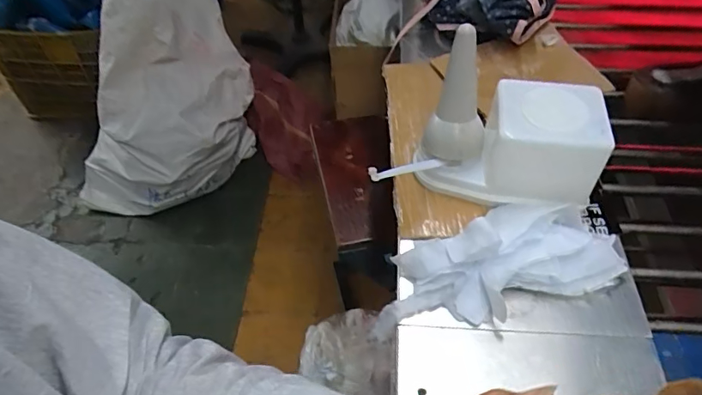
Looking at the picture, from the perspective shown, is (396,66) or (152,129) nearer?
(396,66)

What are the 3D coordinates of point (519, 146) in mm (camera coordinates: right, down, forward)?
(168, -51, 496)

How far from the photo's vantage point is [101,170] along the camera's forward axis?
1503 millimetres

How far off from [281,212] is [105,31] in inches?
27.73

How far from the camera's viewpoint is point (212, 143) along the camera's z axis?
1423 millimetres

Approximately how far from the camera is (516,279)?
0.482 metres

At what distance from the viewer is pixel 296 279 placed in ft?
4.637

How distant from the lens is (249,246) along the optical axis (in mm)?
1509

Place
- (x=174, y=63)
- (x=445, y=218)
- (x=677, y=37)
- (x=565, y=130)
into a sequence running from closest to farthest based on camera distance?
(x=565, y=130)
(x=445, y=218)
(x=677, y=37)
(x=174, y=63)

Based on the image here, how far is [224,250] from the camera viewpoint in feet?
4.909

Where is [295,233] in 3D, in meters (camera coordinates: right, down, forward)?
(-0.171, 0.113, 1.535)

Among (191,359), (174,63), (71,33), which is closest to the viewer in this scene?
(191,359)

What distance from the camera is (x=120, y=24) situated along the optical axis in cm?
124.0

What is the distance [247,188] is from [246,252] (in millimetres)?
234

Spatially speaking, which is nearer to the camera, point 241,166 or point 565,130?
point 565,130

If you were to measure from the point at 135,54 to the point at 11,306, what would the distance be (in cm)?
120.8

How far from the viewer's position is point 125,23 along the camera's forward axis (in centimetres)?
123.4

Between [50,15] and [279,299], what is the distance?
3.532 feet

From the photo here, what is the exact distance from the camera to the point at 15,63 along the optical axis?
5.341 feet

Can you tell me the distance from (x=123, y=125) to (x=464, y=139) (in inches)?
45.28

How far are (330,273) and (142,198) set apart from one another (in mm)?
614

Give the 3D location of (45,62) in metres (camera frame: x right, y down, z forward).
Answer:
(-0.996, -0.440, 1.619)

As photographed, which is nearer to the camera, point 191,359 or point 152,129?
point 191,359
